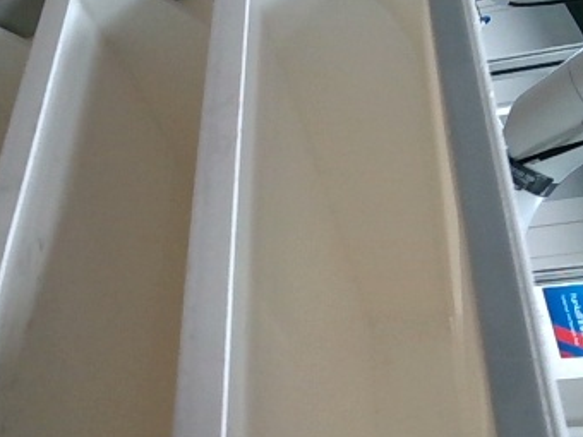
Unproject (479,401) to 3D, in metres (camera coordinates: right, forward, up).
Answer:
(0.039, 0.137, -0.038)

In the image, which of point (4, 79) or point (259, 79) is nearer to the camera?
point (259, 79)

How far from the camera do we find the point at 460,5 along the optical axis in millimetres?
203

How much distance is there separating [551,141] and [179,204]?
0.640 m

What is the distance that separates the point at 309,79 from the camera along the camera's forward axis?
237 mm

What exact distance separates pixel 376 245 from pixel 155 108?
102 mm

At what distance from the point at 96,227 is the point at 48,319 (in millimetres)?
38

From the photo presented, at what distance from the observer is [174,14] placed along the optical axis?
25.7 centimetres

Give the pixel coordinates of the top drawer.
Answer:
(357,285)

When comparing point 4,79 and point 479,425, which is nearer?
point 479,425

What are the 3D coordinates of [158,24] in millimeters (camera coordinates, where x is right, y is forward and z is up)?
(-51, 256, 73)

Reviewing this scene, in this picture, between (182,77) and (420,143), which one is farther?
(182,77)

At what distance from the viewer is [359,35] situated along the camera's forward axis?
236 mm

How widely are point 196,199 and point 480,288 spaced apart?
0.074 m

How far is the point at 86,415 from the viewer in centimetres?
18.3

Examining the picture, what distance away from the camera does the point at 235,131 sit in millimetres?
185

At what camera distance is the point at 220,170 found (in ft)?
0.583

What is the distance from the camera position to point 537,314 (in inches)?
5.64
